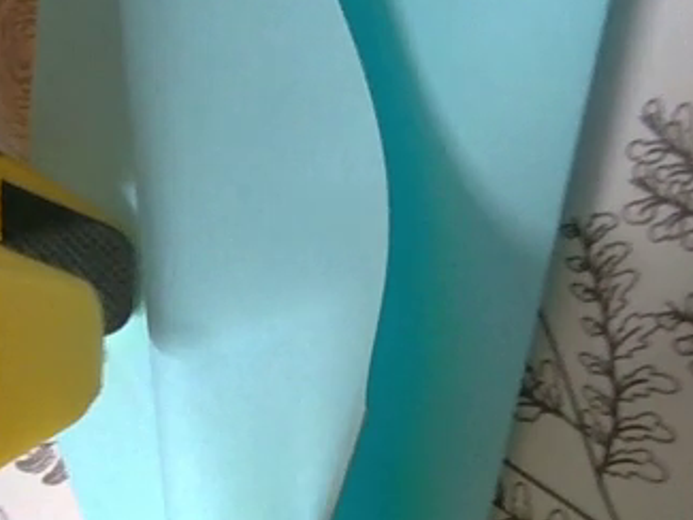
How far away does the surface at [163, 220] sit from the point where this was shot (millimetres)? 117
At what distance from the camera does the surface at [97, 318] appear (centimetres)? 9
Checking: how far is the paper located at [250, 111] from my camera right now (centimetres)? 11
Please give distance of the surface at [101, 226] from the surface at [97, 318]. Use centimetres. 3
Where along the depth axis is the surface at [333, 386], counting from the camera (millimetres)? 102
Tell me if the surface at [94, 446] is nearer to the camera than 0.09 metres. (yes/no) No.
